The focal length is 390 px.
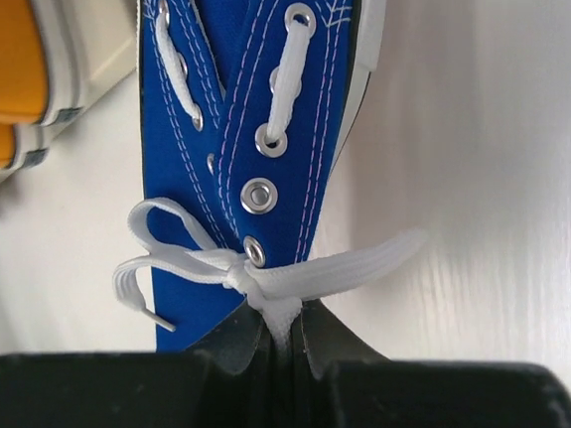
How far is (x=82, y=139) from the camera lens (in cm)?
35.6

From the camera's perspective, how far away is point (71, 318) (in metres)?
0.46

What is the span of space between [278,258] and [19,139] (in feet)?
0.94

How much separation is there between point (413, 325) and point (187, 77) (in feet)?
0.57

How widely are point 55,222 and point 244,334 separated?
0.41 m

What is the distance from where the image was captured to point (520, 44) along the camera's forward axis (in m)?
0.16

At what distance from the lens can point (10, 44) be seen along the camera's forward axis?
25.0cm

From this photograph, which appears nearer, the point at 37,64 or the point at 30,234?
the point at 37,64

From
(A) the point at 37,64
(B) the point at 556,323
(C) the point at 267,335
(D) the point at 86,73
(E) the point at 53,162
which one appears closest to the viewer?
(C) the point at 267,335

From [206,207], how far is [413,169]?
11.2 centimetres

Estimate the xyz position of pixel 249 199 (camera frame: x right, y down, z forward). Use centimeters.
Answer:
(-1.1, -0.4, 11.6)

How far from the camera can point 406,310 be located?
21.7 centimetres

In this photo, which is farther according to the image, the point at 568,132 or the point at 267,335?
the point at 568,132

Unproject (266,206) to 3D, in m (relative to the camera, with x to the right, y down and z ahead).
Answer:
(-0.006, -0.002, 0.116)

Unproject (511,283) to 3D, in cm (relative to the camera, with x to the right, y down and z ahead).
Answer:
(10.9, 3.3, 18.3)

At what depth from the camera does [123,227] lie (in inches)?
13.85

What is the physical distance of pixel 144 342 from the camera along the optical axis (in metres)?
0.38

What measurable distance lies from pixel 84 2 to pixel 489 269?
0.30 metres

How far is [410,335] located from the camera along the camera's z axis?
0.717 ft

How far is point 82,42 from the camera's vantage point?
274 mm

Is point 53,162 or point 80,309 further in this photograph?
point 80,309

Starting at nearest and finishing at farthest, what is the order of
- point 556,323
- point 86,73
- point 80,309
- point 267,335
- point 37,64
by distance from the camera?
point 267,335 → point 556,323 → point 37,64 → point 86,73 → point 80,309

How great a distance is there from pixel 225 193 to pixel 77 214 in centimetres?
33.4
